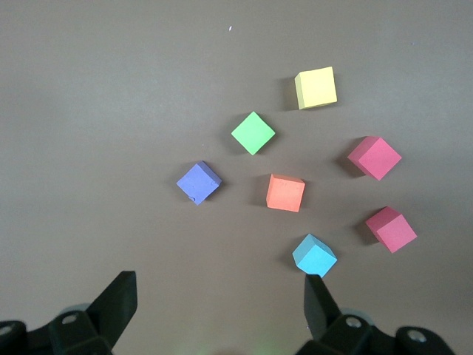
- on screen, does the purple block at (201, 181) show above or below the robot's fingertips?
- The purple block at (201, 181) appears above the robot's fingertips in the image.
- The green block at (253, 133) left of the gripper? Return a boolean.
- false
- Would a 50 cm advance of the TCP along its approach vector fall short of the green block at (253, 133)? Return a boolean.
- false
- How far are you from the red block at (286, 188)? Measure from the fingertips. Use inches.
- Roughly 16.2 in.
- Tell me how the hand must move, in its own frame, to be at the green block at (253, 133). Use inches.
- Shift 1.5 in right, 4.6 in up and 15.3 in forward.
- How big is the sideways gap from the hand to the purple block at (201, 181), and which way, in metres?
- Maybe 0.064 m left.
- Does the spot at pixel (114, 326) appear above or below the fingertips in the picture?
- In the picture, the spot at pixel (114, 326) is below the fingertips.
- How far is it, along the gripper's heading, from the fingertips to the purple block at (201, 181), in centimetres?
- It's 40.4 cm.
